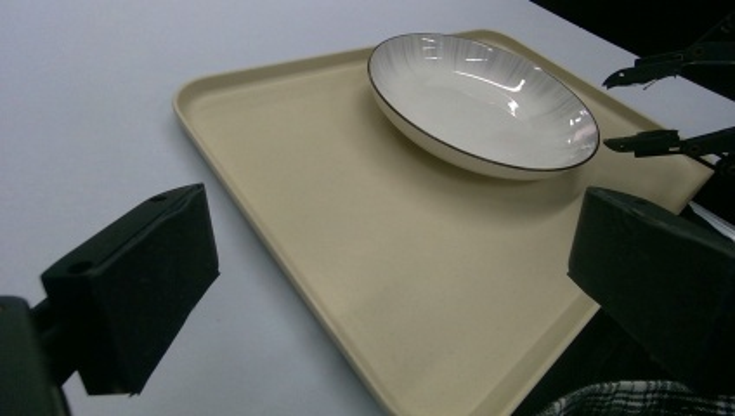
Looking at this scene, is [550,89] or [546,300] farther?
[550,89]

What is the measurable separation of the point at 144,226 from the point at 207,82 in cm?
21.9

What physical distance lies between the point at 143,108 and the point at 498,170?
231mm

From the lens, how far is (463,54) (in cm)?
34.0

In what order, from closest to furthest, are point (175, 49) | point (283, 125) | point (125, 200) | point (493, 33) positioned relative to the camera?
point (125, 200) < point (283, 125) < point (175, 49) < point (493, 33)

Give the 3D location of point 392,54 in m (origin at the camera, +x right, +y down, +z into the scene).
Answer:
(0.022, -0.125, 0.307)

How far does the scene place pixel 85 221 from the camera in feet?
0.582

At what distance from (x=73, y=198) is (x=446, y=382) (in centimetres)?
19.8

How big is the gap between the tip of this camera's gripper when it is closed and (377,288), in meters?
0.082

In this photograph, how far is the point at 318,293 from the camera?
17.8 cm

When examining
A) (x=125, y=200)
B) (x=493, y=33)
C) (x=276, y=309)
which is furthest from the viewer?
(x=493, y=33)

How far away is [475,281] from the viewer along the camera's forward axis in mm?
203

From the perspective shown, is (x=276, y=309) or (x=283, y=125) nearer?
(x=276, y=309)

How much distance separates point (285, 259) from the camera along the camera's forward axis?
0.580 feet

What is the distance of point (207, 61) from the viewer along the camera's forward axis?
0.969 feet

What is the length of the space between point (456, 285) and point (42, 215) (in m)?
0.205

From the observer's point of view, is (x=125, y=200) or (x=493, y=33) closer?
(x=125, y=200)

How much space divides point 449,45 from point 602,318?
0.829 ft

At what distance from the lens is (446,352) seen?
0.564ft

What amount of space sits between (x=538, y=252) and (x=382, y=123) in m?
0.140

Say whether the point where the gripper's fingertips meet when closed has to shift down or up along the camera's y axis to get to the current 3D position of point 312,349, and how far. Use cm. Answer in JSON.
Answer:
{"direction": "down", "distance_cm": 5.4}

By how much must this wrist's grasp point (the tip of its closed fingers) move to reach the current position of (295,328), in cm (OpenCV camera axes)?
(-4.2, 4.7, 5.3)

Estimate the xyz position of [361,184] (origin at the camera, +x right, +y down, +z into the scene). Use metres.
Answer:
(-0.003, -0.014, 0.235)

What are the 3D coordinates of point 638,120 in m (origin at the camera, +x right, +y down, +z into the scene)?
(0.263, -0.084, 0.358)

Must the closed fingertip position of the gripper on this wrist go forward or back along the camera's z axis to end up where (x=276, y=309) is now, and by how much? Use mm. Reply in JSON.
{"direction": "forward", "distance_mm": 57}

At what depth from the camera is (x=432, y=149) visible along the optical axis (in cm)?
24.3

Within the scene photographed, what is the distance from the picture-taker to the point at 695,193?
32.1 cm
